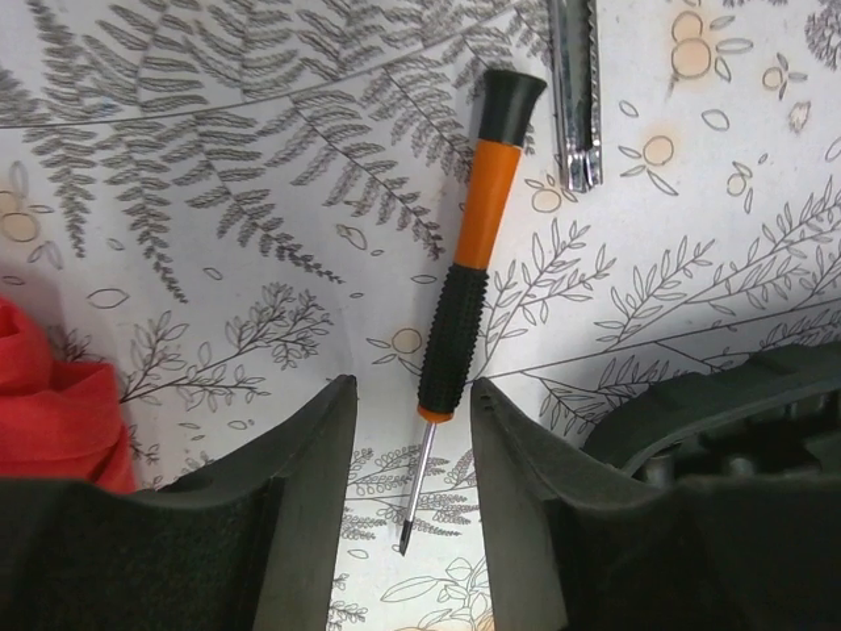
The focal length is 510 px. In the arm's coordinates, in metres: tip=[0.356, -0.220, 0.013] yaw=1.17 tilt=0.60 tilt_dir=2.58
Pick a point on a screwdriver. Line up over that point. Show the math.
Screwdriver: at (513, 92)
Spot straight below the gripper: (409, 380)
Gap right in the picture: about 0.024 m
Gap up in the picture: about 0.079 m
Picture right, in the arm's axes = (cos(yaw), sin(yaw)) = (cos(1.17), sin(1.17)) = (0.390, 0.921)
Picture up, in the arm's axes = (-sin(yaw), cos(yaw)) = (-0.921, 0.390)
Move = gap right * picture right + gap up * picture up = 0.024 * (0.390, 0.921) + 0.079 * (-0.921, 0.390) = (-0.063, 0.053) m
New position = tip + move = (0.356, -0.220) + (-0.063, 0.053) = (0.293, -0.167) m
Length of the move = sqrt((-0.063)^2 + 0.053^2) = 0.082 m
Already lined up (within 0.02 m)? 0.082 >= 0.02, so no
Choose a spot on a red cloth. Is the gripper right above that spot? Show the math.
Red cloth: at (62, 430)
Spot straight below the gripper: (409, 380)
Gap right in the picture: about -0.085 m
Gap up in the picture: about 0.001 m
Picture right, in the arm's axes = (cos(yaw), sin(yaw)) = (cos(1.17), sin(1.17)) = (0.390, 0.921)
Picture up, in the arm's axes = (-sin(yaw), cos(yaw)) = (-0.921, 0.390)
Move = gap right * picture right + gap up * picture up = -0.085 * (0.390, 0.921) + 0.001 * (-0.921, 0.390) = (-0.034, -0.078) m
New position = tip + move = (0.356, -0.220) + (-0.034, -0.078) = (0.322, -0.298) m
Length of the move = sqrt((-0.034)^2 + (-0.078)^2) = 0.085 m
Lined up (within 0.02 m)? 0.085 >= 0.02, so no
